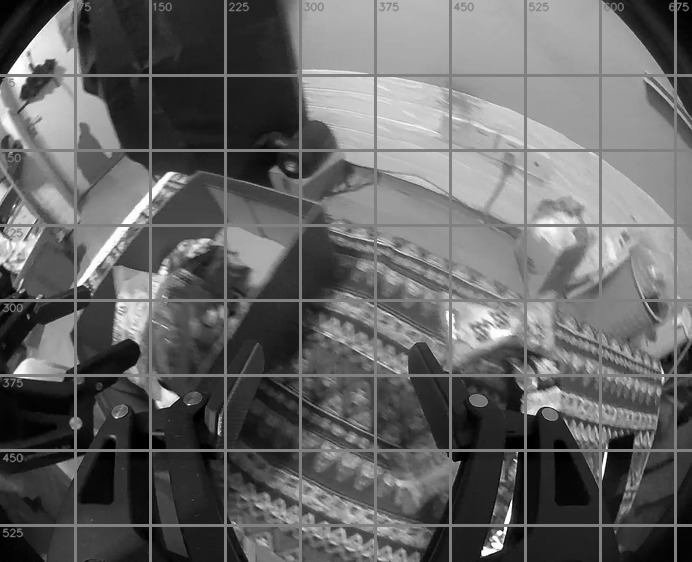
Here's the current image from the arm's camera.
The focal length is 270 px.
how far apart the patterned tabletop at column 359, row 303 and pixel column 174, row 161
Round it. Roughly 71 centimeters.
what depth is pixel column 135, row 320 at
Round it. 24 centimeters.
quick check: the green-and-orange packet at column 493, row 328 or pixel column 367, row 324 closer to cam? The green-and-orange packet at column 493, row 328 is nearer the lens.
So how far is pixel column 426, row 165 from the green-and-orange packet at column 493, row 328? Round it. Somewhere around 72 centimeters.
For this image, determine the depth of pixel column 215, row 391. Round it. It's 7 centimeters away.
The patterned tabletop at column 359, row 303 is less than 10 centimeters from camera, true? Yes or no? No
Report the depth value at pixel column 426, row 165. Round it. About 79 centimeters from the camera.
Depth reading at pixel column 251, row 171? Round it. 83 centimeters, roughly.
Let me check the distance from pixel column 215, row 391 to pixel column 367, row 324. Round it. Close to 23 centimeters.
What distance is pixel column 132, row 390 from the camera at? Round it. Somewhere near 26 centimeters.
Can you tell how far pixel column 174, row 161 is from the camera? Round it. 63 centimeters, roughly.
